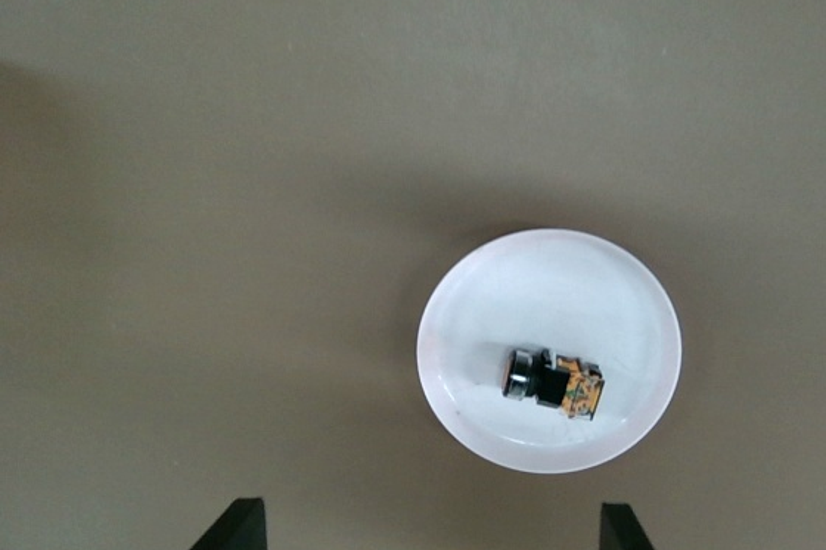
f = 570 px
The separation between the fingertips and the plate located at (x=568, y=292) measures 25.9 centimetres.
